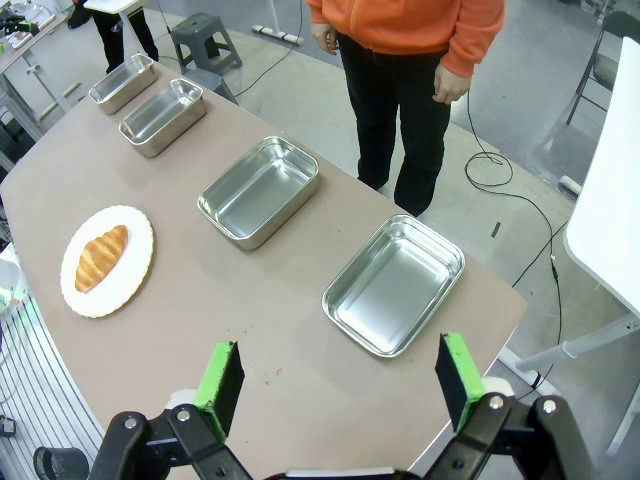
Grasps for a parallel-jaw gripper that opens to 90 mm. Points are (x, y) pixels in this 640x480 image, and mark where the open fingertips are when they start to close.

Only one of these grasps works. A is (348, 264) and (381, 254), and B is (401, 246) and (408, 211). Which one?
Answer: B

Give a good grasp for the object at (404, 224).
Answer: [[348, 254], [381, 264]]

